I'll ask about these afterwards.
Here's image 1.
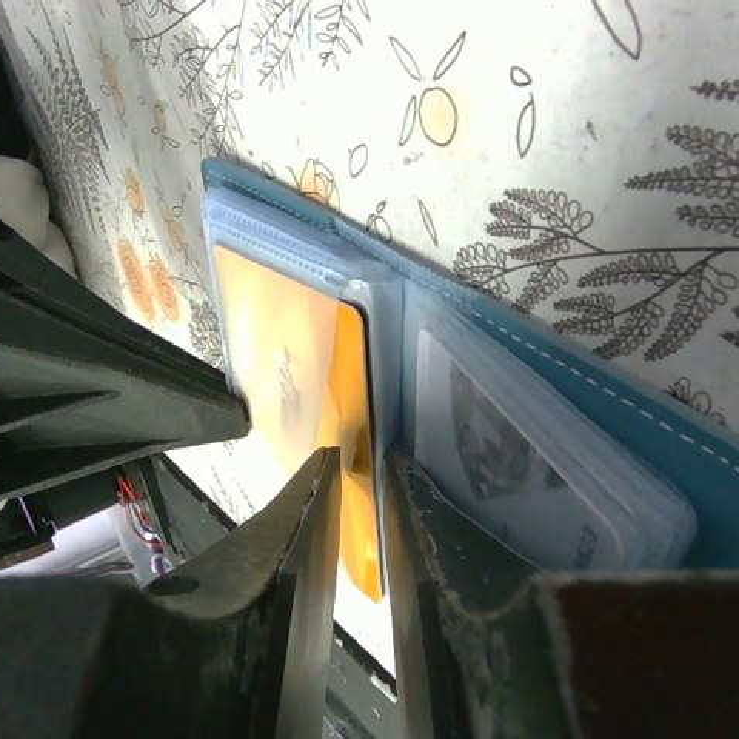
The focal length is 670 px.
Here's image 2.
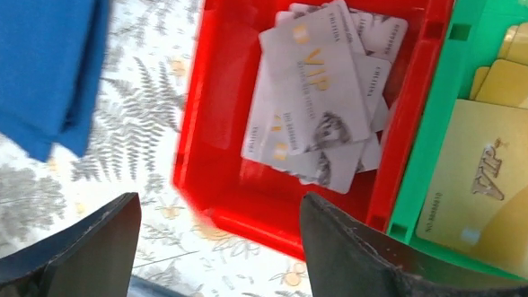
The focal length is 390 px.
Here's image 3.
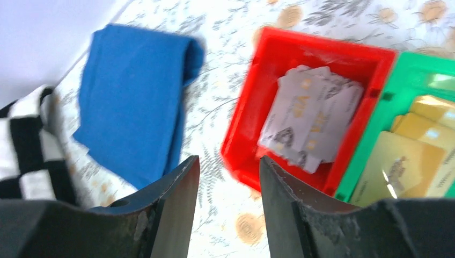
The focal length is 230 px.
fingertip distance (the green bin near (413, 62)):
15.5 cm
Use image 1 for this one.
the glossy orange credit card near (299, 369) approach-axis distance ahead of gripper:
1.8 cm
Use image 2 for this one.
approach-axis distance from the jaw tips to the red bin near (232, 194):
7.3 cm
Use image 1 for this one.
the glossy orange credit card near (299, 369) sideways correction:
Left: 1.4 cm
